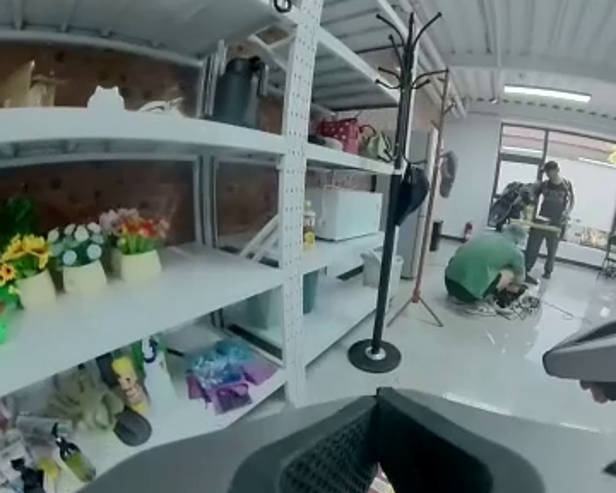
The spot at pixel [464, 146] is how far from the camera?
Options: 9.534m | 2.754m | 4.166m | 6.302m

4.166m

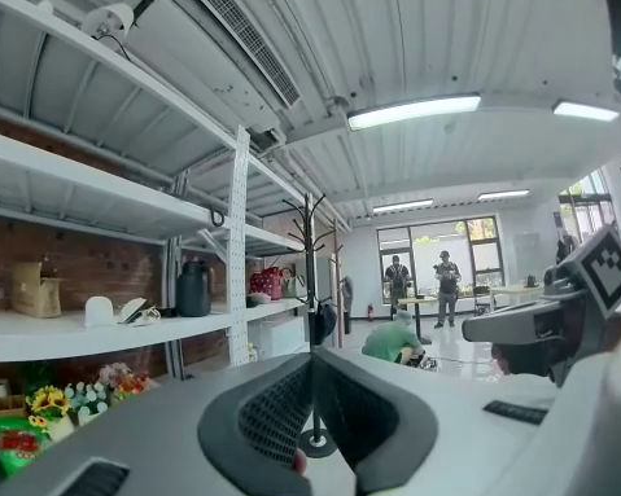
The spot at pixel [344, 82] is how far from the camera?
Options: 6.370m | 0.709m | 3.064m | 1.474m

1.474m

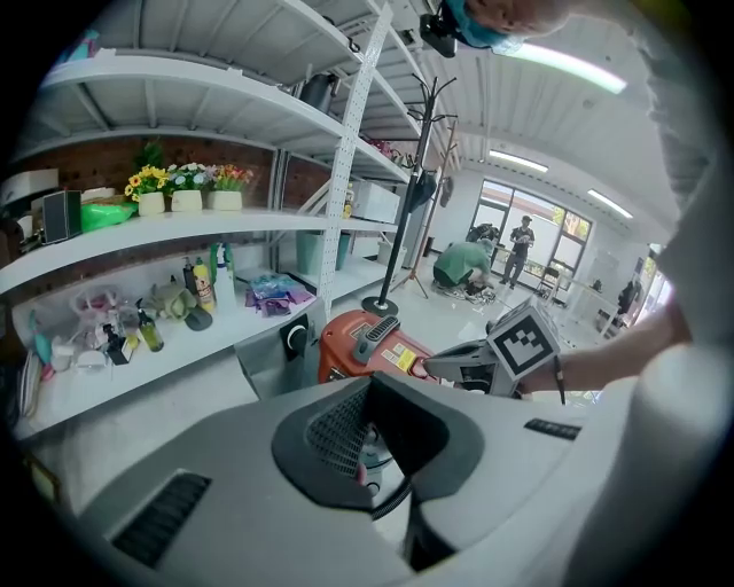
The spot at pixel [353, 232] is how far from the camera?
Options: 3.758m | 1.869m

1.869m

